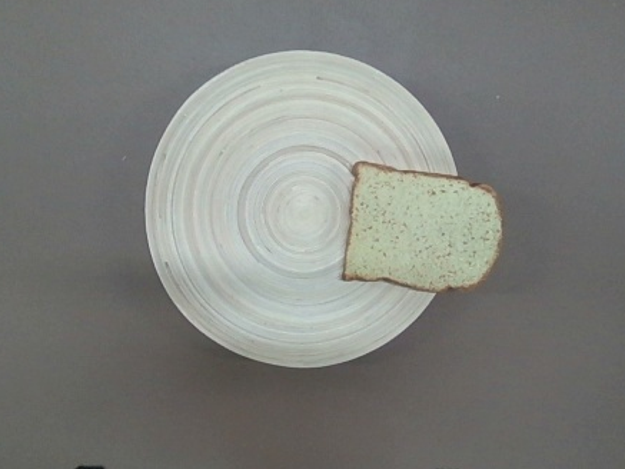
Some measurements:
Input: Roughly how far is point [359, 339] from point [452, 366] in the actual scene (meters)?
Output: A string stretched from point [359, 339] to point [452, 366] would measure 0.120 m.
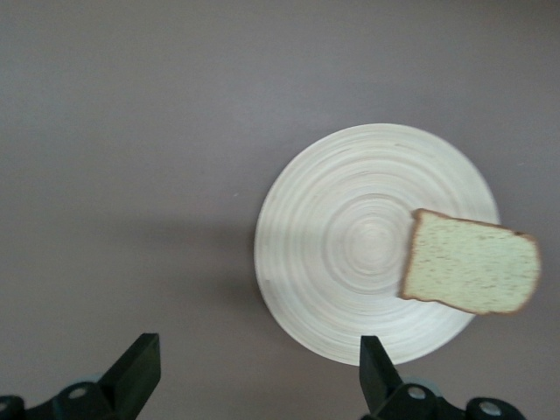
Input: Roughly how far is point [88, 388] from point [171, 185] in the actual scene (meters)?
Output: A string stretched from point [88, 388] to point [171, 185] would measure 0.340 m.
